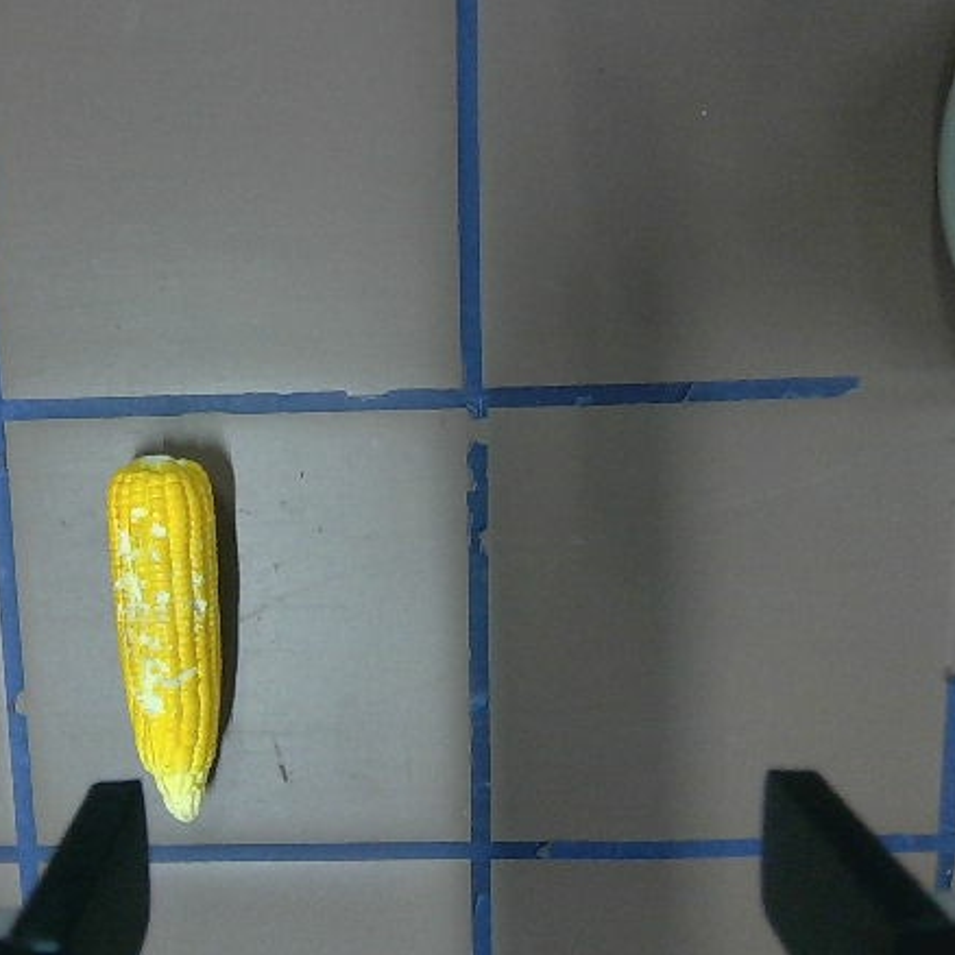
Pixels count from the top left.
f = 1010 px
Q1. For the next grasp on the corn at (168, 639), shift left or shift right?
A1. left

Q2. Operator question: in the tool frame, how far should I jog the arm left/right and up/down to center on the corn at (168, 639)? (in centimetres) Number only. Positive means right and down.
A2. [-10.6, 7.0]

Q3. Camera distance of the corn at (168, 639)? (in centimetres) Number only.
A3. 46.5

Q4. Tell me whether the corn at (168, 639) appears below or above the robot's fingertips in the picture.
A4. above

